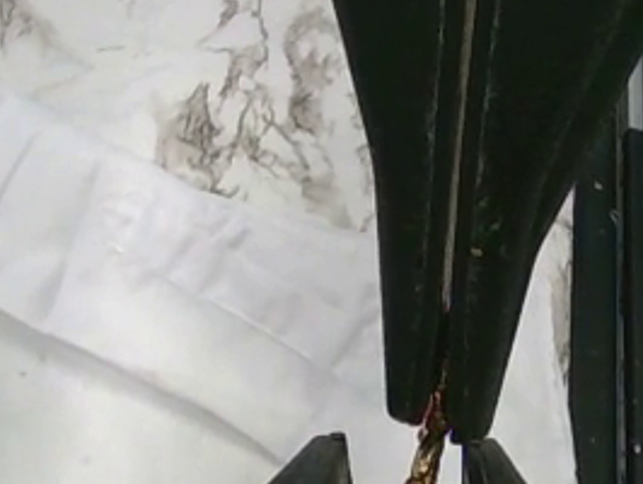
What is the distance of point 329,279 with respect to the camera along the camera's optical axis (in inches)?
17.63

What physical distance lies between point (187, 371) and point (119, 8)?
207mm

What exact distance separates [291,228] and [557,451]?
16.6cm

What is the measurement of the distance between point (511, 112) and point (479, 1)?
0.012 meters

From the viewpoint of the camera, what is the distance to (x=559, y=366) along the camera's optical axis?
1.510 ft

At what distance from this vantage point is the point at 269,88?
511 mm

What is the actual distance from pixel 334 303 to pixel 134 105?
0.142m

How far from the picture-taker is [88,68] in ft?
1.607

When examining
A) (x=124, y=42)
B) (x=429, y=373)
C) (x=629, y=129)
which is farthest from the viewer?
(x=629, y=129)

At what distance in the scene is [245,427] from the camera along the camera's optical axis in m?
0.406

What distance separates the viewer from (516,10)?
0.095 metres

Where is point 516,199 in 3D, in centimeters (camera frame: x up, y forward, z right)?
(0.5, 10.7, 2.2)

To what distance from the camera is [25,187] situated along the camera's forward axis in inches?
16.64

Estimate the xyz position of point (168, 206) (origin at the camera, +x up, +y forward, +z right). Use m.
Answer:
(0.015, 0.433, -0.066)

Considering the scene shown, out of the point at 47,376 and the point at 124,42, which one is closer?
the point at 47,376

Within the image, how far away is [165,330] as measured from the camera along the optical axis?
16.38 inches

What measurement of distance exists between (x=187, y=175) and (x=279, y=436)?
13.9 cm

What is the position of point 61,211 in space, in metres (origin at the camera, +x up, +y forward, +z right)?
(0.012, 0.424, -0.109)

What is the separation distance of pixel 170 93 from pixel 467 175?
403 millimetres

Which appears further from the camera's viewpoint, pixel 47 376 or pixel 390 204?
pixel 47 376

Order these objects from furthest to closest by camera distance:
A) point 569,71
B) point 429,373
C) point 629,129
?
point 629,129, point 429,373, point 569,71

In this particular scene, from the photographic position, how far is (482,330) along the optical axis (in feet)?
0.384
